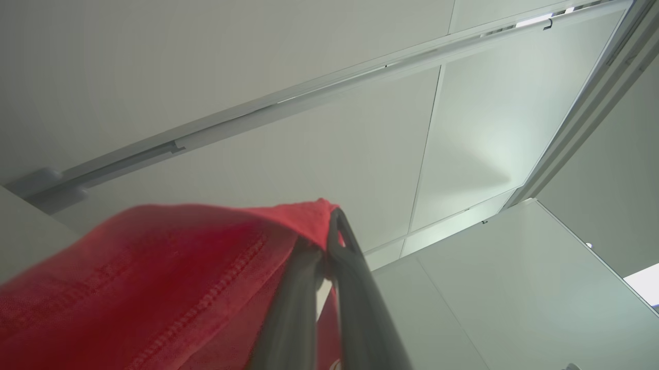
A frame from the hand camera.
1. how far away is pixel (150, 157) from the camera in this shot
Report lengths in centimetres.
61.5
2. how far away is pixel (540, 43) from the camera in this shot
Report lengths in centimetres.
74.9
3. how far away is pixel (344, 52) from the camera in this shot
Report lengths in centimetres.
58.1
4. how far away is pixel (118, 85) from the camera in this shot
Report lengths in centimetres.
47.8
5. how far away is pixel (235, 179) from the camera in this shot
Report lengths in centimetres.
75.3
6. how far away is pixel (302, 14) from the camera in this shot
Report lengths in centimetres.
49.8
